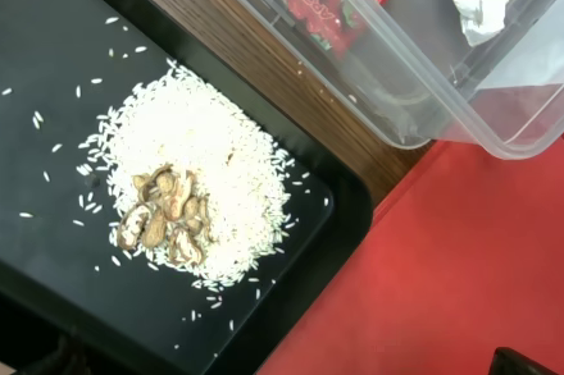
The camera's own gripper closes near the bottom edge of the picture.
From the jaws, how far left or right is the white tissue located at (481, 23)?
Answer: 10.8 centimeters to the right
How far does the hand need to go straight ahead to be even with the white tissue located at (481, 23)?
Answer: 18.6 centimeters
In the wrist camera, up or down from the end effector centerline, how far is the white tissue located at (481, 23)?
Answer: 7.1 centimeters up
